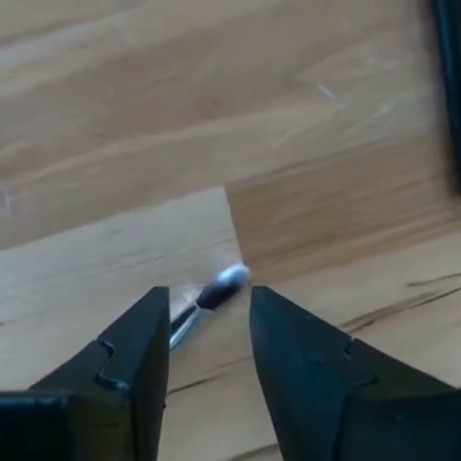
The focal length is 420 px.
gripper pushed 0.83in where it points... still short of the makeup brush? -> No.
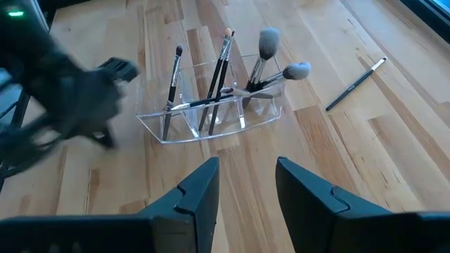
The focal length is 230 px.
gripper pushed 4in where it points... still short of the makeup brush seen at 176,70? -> Yes.
